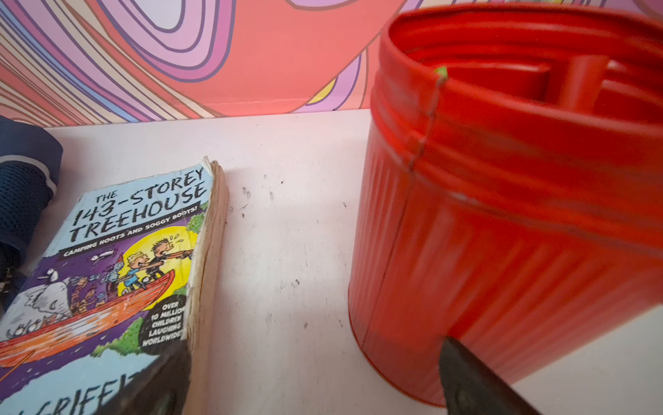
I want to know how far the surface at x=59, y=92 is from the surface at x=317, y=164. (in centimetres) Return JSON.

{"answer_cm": 40.4}

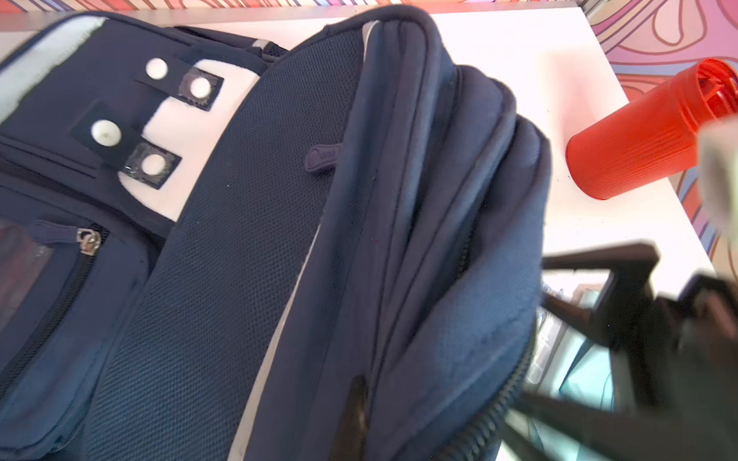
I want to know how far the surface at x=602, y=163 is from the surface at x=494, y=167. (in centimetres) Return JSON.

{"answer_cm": 42.6}

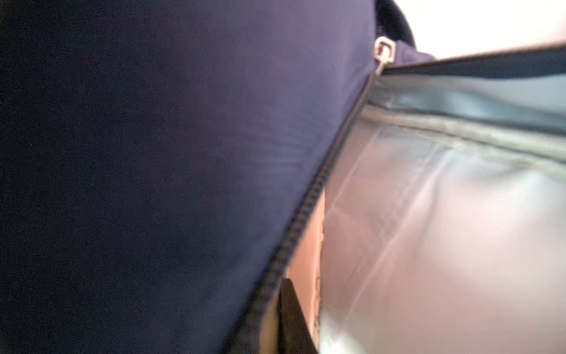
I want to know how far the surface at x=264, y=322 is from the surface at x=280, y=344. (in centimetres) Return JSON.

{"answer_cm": 1.4}

